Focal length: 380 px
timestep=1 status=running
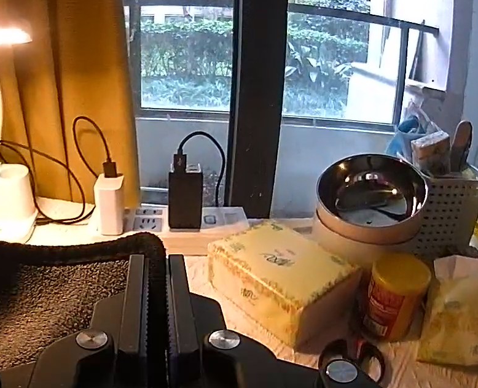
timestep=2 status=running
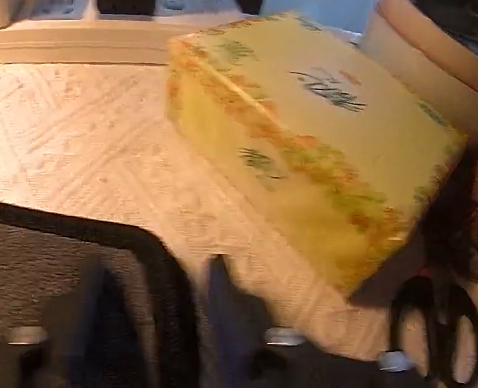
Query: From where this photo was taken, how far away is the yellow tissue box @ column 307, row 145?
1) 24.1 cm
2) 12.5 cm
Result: 2
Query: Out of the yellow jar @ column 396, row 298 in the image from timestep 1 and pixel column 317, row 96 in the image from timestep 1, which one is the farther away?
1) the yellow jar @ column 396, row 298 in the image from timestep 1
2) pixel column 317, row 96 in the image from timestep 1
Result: 2
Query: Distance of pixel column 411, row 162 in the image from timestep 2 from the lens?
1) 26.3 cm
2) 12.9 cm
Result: 2
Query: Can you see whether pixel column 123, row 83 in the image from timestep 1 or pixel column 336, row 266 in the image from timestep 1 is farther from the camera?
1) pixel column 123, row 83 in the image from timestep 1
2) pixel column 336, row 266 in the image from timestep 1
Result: 1
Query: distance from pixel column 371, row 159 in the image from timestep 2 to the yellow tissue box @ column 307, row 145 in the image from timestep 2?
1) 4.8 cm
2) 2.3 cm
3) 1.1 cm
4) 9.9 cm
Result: 2
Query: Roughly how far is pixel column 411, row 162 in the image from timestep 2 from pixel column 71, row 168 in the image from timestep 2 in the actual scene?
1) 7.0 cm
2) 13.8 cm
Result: 2
